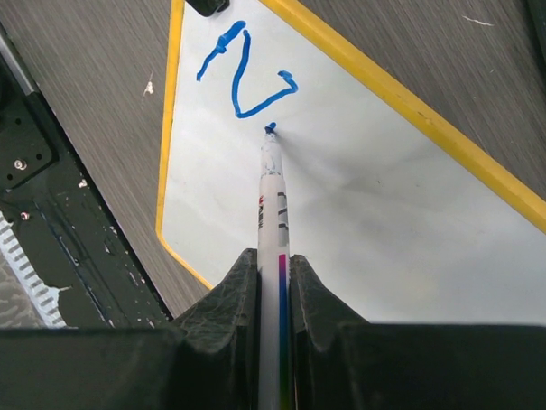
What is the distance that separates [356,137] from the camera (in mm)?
144

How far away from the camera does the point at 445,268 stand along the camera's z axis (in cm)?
15.4

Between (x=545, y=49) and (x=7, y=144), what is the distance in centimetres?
48.8

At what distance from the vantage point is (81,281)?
1.331 ft

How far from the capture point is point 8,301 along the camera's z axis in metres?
0.42

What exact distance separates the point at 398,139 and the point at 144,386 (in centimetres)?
11.9

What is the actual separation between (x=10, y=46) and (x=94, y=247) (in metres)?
0.22

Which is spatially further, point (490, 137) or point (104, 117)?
point (104, 117)

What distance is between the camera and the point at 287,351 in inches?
3.74

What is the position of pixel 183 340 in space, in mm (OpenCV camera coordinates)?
(-9, 14, 40)

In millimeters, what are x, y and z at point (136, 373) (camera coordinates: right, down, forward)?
(-11, 14, 32)

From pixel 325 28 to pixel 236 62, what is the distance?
0.155ft

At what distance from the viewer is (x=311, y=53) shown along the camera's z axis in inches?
5.33

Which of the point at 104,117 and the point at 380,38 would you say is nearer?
the point at 380,38

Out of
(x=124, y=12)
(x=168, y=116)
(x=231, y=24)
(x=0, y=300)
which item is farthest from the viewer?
(x=0, y=300)

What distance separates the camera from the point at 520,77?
31.7 centimetres

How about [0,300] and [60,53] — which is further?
[0,300]

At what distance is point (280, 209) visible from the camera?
13.1 centimetres

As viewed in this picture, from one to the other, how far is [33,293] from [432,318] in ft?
1.34

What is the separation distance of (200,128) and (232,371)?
16.5 centimetres

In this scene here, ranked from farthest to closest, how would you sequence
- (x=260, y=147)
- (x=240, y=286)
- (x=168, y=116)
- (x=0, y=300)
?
(x=0, y=300) > (x=168, y=116) > (x=260, y=147) > (x=240, y=286)

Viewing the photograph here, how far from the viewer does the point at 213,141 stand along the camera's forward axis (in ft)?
0.68

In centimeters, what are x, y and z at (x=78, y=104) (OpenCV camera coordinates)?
(-19.1, -9.9, 38.8)
